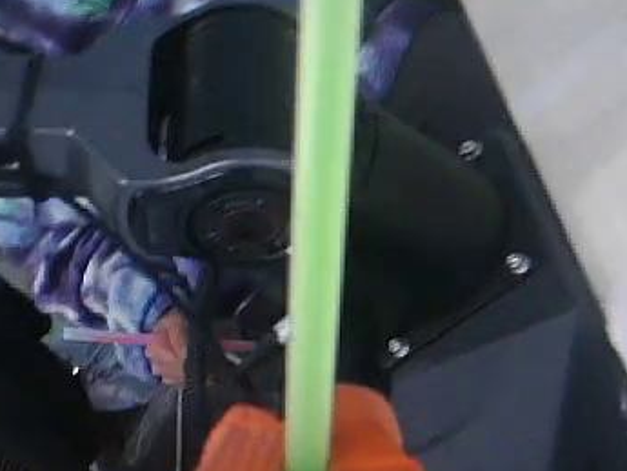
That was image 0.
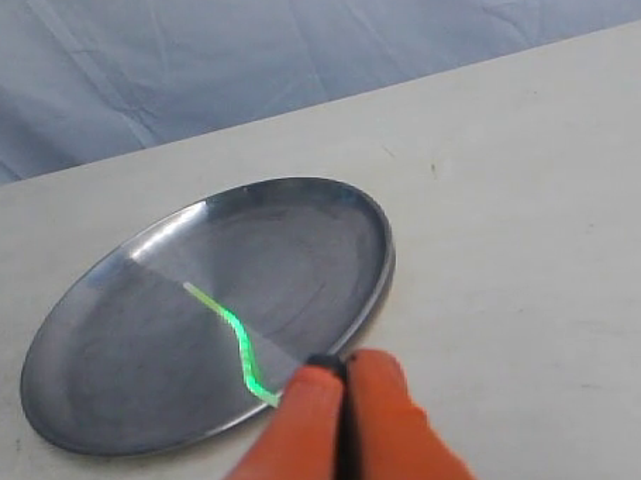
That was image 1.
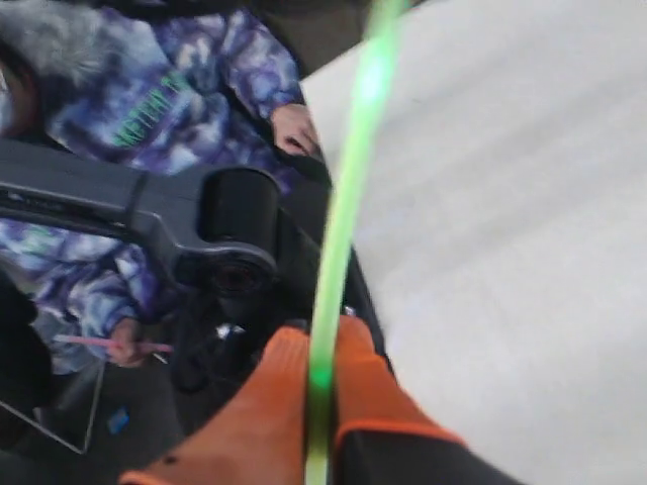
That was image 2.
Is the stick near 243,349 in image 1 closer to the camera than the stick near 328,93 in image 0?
no
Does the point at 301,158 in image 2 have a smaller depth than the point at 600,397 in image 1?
no
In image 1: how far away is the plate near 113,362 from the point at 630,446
12.4 inches
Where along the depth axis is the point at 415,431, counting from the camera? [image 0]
16.1 inches
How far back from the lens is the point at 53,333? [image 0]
55.2 inches
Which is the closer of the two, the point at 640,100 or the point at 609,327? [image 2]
the point at 609,327
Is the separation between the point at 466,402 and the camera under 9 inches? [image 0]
no
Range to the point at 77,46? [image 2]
32.4 inches
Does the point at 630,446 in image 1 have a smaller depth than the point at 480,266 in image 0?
yes
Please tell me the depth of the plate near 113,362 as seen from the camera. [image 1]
18.2 inches
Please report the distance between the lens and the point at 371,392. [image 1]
3.9 inches
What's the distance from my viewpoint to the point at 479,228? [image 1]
17.4 inches
